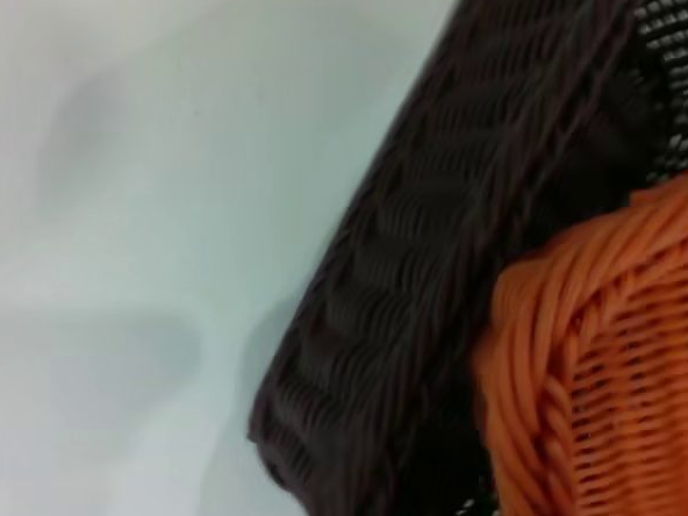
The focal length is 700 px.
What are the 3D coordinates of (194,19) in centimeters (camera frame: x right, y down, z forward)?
(-4.7, -7.5, 22.5)

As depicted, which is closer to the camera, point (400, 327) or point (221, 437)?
point (400, 327)

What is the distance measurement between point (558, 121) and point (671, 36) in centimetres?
18.9

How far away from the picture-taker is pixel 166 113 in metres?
0.225

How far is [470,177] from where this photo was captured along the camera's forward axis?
0.196 m

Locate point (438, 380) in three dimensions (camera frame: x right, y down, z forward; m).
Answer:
(0.024, 0.031, 0.175)

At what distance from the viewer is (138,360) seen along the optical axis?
233mm

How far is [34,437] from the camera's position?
21.7cm

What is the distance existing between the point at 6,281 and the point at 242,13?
112mm

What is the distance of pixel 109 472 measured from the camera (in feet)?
0.763

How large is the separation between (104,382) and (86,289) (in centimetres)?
3.1

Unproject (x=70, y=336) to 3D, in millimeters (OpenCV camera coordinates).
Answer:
(-84, 24, 218)

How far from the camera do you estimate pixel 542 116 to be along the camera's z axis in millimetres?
185

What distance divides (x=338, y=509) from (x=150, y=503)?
10.0 cm

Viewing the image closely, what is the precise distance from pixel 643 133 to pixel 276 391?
224mm

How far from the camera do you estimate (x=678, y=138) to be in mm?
343

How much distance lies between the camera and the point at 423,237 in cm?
20.0

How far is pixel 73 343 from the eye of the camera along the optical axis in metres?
0.219

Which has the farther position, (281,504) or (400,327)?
(281,504)

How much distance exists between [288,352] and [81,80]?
11.0 cm
